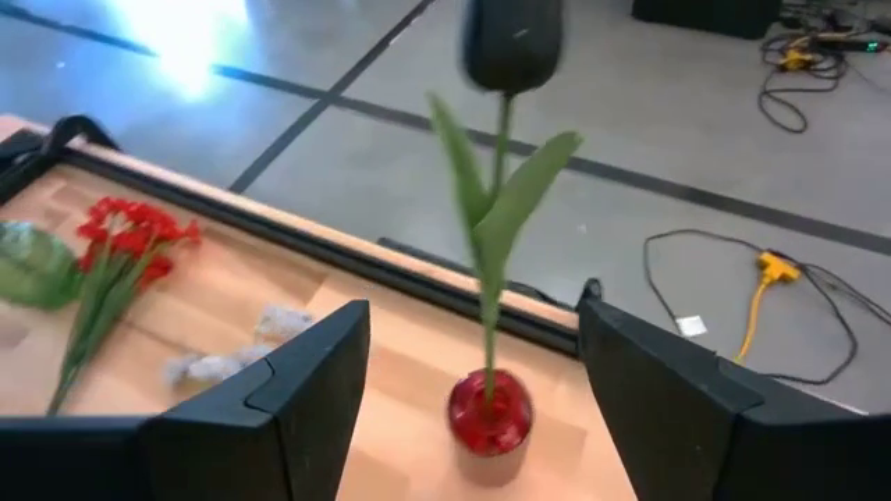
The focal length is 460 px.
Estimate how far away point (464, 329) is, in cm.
41.8
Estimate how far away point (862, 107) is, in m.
1.778
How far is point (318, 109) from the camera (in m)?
2.026
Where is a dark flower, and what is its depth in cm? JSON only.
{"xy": [511, 39], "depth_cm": 13.8}
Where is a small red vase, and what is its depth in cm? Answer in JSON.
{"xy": [489, 412], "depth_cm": 26.0}
